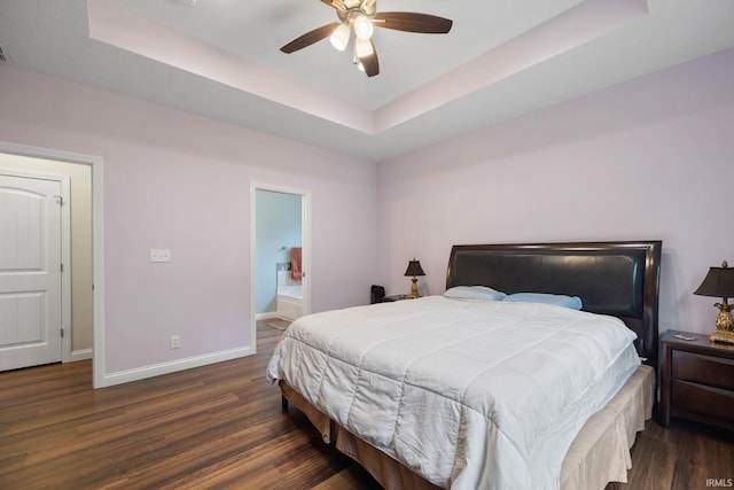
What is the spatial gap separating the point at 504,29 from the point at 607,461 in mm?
2874

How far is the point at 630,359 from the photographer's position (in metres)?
2.11

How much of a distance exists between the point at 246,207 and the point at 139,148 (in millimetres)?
1116

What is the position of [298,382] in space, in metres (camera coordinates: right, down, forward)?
(-0.43, 0.88, 1.98)

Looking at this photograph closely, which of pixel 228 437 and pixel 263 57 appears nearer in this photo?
pixel 228 437

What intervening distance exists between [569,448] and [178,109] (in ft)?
13.2

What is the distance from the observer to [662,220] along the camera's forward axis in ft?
8.13

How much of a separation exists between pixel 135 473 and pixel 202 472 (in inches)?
14.2

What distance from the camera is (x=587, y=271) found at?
270 cm

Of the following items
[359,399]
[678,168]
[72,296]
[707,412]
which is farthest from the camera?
[72,296]

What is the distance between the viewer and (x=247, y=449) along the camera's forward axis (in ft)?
6.23

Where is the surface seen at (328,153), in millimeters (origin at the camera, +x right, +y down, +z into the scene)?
(-544, -1300, 4398)

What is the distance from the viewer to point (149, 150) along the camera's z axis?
3.02m

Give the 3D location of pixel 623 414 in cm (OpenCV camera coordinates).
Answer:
(141, 93, 170)

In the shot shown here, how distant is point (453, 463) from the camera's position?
1.13m

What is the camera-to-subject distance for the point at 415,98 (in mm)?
3305

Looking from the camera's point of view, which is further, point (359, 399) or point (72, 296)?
point (72, 296)

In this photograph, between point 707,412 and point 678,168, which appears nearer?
point 707,412

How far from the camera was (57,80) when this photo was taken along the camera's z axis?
8.54 ft

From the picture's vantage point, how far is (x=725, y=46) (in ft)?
7.27

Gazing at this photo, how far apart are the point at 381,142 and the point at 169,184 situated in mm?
2494

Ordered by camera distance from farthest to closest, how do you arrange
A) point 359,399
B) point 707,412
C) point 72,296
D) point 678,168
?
point 72,296 > point 678,168 > point 707,412 > point 359,399

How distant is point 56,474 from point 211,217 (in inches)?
90.6
